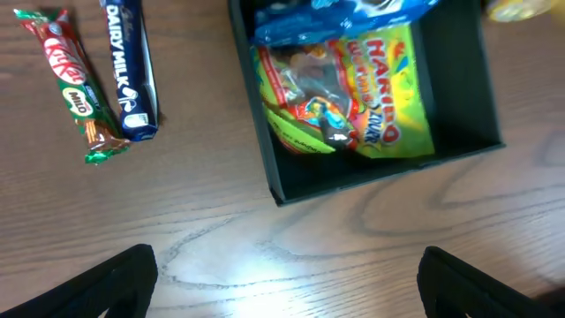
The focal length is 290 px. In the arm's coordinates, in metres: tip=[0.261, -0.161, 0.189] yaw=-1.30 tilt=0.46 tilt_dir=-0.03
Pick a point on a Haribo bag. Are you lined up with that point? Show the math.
Haribo bag: at (354, 98)
Where the gripper would land: (254, 188)
Error right in the picture ≈ 0.092 m
Error up in the picture ≈ 0.089 m
Picture right, in the arm's axes = (cos(yaw), sin(yaw)) = (cos(-1.30), sin(-1.30)) = (0.267, -0.964)
Picture up, in the arm's axes = (-sin(yaw), cos(yaw)) = (0.964, 0.267)
Move = error right × picture right + error up × picture up = 0.092 × (0.267, -0.964) + 0.089 × (0.964, 0.267) = (0.110, -0.065) m
Target = tip + move = (0.261, -0.161) + (0.110, -0.065) = (0.371, -0.226) m
Length of the move = √(0.110² + (-0.065)²) = 0.128 m
Lined up (within 0.02 m)? 0.128 ≥ 0.02, so no
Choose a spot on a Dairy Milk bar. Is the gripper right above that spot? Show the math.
Dairy Milk bar: at (131, 71)
Where the gripper would land: (254, 188)
Error right in the picture ≈ -0.111 m
Error up in the picture ≈ 0.108 m
Picture right, in the arm's axes = (cos(yaw), sin(yaw)) = (cos(-1.30), sin(-1.30)) = (0.267, -0.964)
Picture up, in the arm's axes = (-sin(yaw), cos(yaw)) = (0.964, 0.267)
Move = error right × picture right + error up × picture up = -0.111 × (0.267, -0.964) + 0.108 × (0.964, 0.267) = (0.074, 0.136) m
Target = tip + move = (0.261, -0.161) + (0.074, 0.136) = (0.335, -0.025) m
Length of the move = √(0.074² + 0.136²) = 0.155 m
Lined up (within 0.02 m)? 0.155 ≥ 0.02, so no
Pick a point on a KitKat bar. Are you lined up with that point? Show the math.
KitKat bar: at (75, 84)
Where the gripper would land: (254, 188)
Error right in the picture ≈ -0.156 m
Error up in the picture ≈ 0.094 m
Picture right, in the arm's axes = (cos(yaw), sin(yaw)) = (cos(-1.30), sin(-1.30)) = (0.267, -0.964)
Picture up, in the arm's axes = (-sin(yaw), cos(yaw)) = (0.964, 0.267)
Move = error right × picture right + error up × picture up = -0.156 × (0.267, -0.964) + 0.094 × (0.964, 0.267) = (0.049, 0.175) m
Target = tip + move = (0.261, -0.161) + (0.049, 0.175) = (0.310, 0.014) m
Length of the move = √(0.049² + 0.175²) = 0.182 m
Lined up (within 0.02 m)? 0.182 ≥ 0.02, so no
